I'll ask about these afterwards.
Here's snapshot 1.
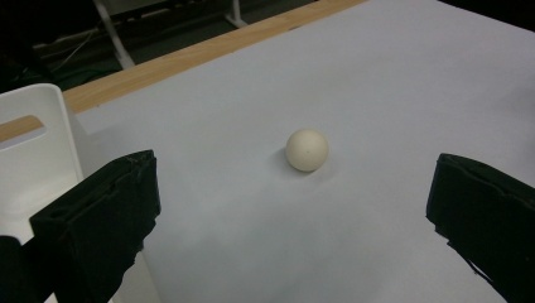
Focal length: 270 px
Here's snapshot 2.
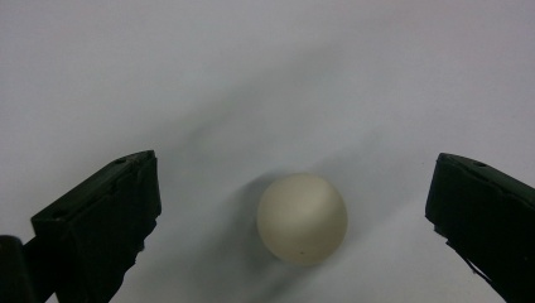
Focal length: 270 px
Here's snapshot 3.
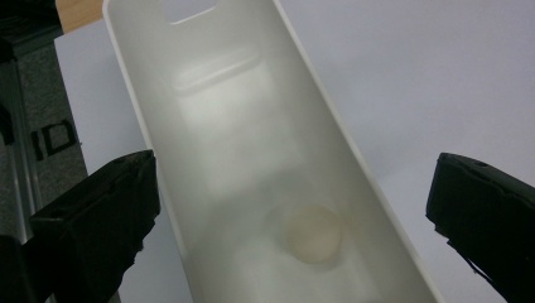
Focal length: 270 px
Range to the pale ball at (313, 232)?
21.0 cm
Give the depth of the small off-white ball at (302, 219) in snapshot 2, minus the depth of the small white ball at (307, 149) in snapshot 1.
-13.6 cm
